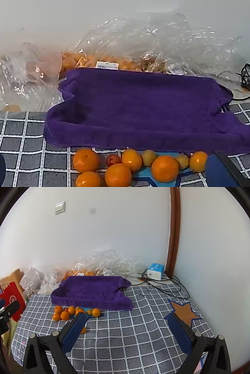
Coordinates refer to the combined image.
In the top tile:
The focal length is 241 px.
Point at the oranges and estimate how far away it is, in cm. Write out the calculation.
Position in the image: (118, 176)
Endpoints: (104, 176), (132, 176)
Span in the image = 132 - 104 = 28 px
Real span ~ 3.9 cm
Depth = focal length * real span / span in the image = 241 * 3.9 / 28 = 33.6 cm
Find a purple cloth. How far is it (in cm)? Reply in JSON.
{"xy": [149, 113], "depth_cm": 47.7}
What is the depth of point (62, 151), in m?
0.390
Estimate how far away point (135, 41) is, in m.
0.629
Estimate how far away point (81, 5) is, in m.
0.626
